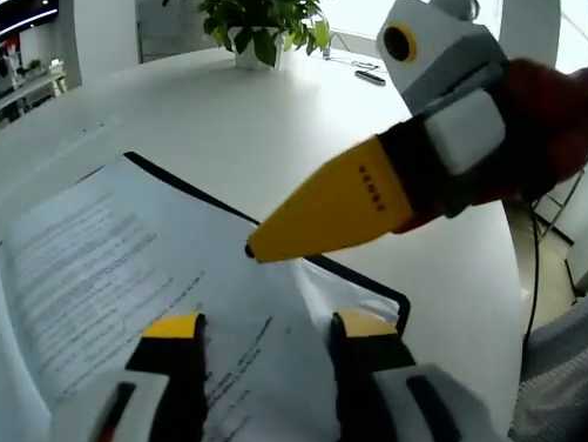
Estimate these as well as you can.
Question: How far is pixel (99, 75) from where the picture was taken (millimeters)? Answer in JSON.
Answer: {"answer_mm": 1574}

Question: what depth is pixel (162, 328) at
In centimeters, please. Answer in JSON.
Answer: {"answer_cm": 8.6}

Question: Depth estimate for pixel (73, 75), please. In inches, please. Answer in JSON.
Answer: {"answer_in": 55.3}

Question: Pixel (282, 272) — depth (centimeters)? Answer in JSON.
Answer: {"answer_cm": 14.3}

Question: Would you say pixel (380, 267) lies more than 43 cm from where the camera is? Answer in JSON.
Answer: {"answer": false}

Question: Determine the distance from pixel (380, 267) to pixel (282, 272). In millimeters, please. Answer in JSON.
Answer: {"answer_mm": 76}

